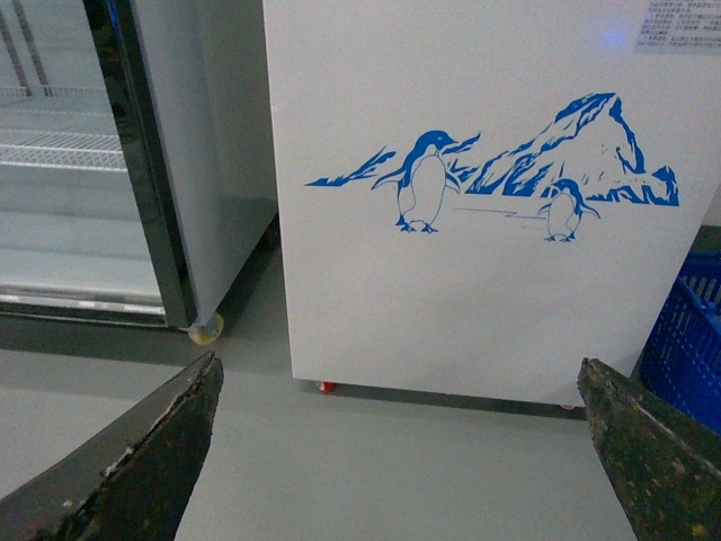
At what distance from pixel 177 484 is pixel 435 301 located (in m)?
0.539

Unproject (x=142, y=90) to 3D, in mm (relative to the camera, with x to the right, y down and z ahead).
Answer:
(-262, -225, 538)

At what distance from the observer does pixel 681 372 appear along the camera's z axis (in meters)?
0.657

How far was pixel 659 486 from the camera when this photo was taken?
76 mm

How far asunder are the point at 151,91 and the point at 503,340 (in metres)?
0.560

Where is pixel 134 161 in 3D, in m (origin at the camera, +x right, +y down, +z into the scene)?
(-0.290, -0.148, 0.575)

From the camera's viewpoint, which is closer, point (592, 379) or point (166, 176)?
point (592, 379)

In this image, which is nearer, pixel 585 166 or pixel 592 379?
pixel 592 379

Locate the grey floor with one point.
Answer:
(395, 473)

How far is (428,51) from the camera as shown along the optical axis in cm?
46.3

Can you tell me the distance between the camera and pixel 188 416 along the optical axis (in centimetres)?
8.3

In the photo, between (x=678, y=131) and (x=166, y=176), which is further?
(x=166, y=176)

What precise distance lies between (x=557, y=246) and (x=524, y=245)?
3.9 centimetres

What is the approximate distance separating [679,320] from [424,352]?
38.5cm

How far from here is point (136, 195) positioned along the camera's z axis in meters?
0.605

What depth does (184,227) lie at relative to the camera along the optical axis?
2.120 feet

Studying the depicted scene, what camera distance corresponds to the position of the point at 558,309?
592mm

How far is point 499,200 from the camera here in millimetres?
528
